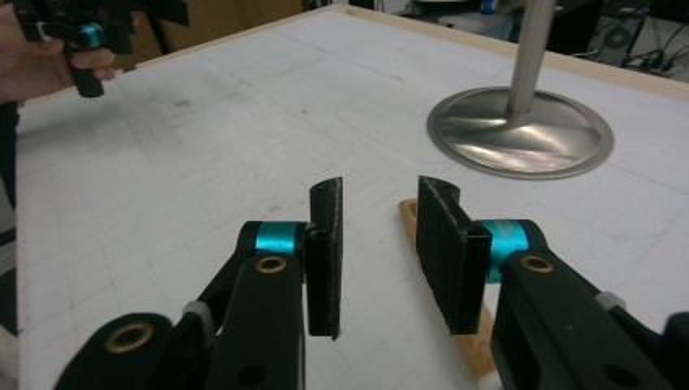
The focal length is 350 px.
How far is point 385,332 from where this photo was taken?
18.0cm

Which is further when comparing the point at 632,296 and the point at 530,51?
the point at 530,51

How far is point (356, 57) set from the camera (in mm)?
467

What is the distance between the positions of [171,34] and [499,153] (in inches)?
70.29

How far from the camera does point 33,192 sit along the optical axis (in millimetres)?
311

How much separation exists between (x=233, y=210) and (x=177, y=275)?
61 mm

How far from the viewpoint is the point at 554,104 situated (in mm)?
306

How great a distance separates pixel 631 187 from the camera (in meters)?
0.236

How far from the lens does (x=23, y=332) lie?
0.205m

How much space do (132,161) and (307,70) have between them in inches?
9.21

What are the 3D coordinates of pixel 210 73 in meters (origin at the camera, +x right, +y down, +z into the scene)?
(-0.180, -0.166, 0.477)

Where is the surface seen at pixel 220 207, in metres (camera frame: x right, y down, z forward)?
(-0.094, 0.009, 0.268)

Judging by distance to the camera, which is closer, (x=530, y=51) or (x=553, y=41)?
(x=530, y=51)

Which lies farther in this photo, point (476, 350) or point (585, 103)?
point (585, 103)

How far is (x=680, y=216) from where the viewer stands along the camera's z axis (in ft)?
0.703

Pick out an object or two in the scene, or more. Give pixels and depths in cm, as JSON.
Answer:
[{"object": "handle", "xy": [407, 218], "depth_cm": 22.5}]

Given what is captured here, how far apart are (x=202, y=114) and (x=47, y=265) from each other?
0.207 m

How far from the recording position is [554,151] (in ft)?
0.851
